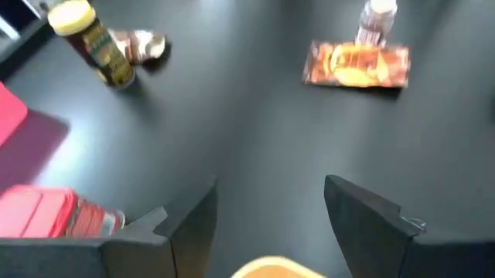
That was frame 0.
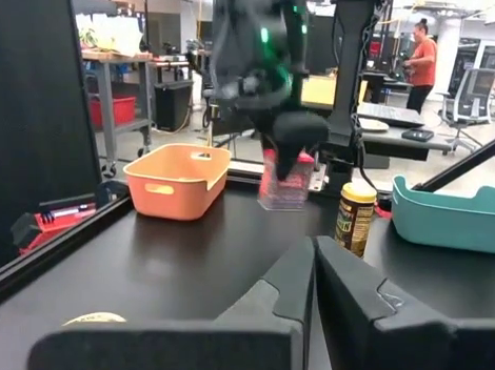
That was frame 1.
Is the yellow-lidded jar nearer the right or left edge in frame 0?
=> left
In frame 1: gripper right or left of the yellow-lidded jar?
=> left
